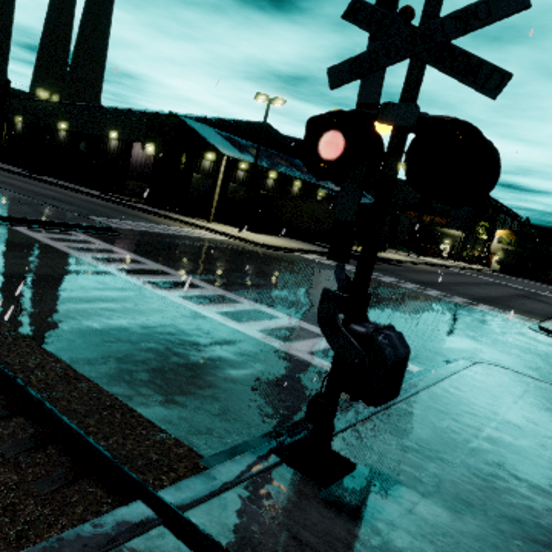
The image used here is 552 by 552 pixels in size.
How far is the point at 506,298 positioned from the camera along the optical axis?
123 feet

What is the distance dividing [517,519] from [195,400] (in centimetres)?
409

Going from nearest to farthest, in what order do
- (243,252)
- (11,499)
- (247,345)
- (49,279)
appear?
(11,499) < (247,345) < (49,279) < (243,252)

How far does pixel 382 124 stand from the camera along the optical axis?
5.13 metres

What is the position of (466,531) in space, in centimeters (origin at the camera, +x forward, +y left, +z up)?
(504, -186, -249)

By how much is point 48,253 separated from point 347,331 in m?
11.9

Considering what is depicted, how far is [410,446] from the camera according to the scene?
6.64m

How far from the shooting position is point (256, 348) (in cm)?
1008

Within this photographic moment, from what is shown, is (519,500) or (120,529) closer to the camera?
(120,529)

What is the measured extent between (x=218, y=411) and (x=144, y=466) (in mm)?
2060

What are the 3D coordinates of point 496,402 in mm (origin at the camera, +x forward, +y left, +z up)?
(9564, -4101, -2353)

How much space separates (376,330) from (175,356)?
15.0 feet

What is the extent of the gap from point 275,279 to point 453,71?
15.3m

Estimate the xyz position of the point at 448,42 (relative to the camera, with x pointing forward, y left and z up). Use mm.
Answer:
(4648, -1624, 2225)

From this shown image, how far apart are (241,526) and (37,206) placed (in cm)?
2244

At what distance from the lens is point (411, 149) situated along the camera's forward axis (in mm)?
4731

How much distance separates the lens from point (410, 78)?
4906 mm

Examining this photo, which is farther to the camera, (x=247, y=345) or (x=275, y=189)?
(x=275, y=189)

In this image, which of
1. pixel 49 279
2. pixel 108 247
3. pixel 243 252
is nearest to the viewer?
pixel 49 279

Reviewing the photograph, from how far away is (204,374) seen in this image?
8018mm

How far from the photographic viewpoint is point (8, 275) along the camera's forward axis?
10929 mm

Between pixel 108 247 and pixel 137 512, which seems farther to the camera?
pixel 108 247

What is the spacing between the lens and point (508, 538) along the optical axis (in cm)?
510
